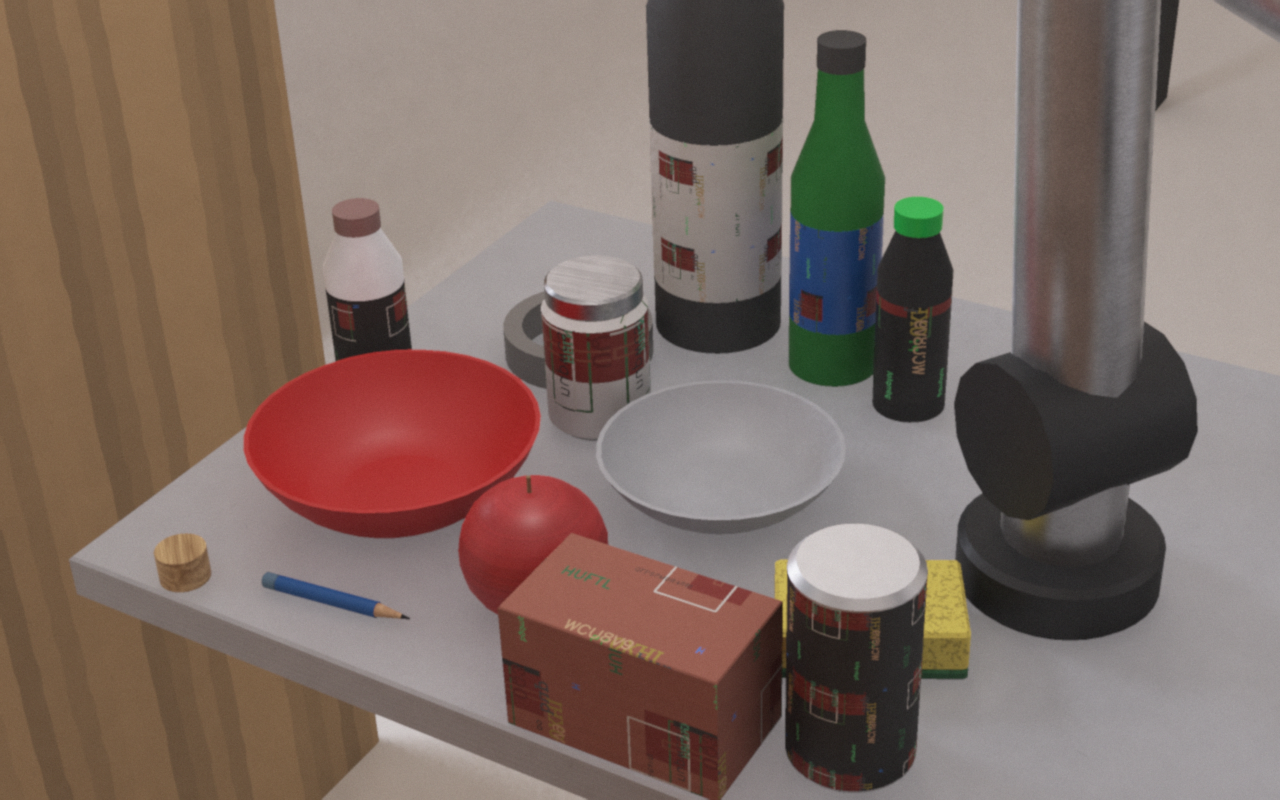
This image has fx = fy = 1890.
width (the cylinder at pixel 182,562): 3 cm
width across the bottle at pixel 836,225: 6 cm
nearest pick (the pen, the box at pixel 643,664): the box
the bottle at pixel 836,225 length estimate: 24 cm
